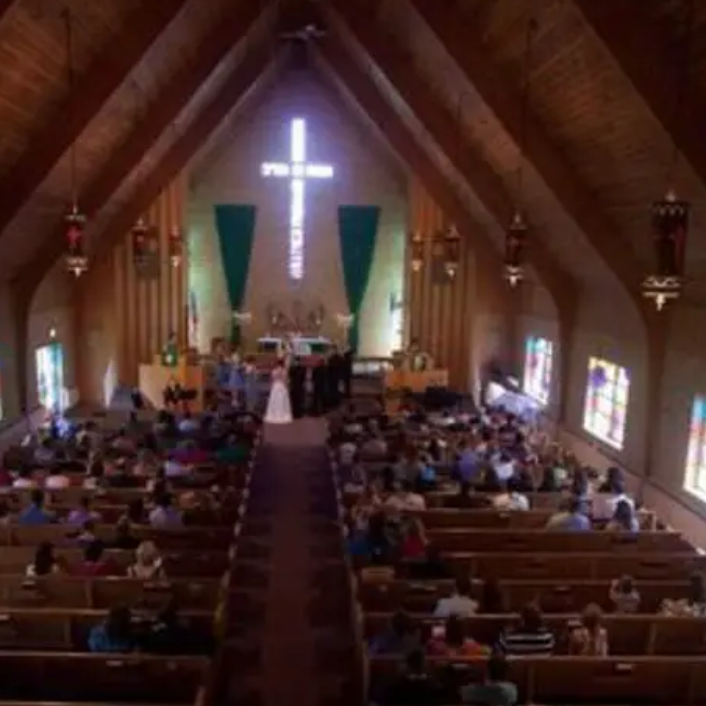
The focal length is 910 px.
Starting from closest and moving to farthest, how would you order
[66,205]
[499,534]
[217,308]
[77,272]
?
[499,534], [77,272], [66,205], [217,308]

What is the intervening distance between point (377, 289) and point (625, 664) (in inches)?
752

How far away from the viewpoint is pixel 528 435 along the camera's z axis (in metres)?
17.1

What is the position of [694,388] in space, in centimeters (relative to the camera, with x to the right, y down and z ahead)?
(478, 51, 1300)

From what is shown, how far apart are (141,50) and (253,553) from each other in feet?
21.6

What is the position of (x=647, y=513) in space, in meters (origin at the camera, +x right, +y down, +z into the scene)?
(3.89, 2.13, 12.13)

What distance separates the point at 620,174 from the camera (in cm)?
1197

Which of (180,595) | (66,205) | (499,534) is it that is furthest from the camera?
(66,205)

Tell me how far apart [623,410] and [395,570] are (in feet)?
24.1

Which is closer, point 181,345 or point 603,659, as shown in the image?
point 603,659

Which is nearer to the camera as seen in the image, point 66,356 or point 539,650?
point 539,650

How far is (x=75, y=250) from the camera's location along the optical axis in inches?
467

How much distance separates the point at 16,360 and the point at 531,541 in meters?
11.3

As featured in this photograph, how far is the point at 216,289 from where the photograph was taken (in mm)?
25676

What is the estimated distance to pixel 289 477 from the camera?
1556 cm

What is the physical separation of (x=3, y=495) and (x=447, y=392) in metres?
11.6

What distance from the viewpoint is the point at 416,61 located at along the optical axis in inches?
590

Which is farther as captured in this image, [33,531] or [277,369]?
[277,369]

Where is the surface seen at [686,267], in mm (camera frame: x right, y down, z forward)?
(4438, -1123, 12446)

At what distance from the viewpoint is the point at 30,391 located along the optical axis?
1815 cm

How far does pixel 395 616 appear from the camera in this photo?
24.9ft

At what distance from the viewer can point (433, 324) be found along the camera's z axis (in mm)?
24199

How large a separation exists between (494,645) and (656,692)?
1362mm
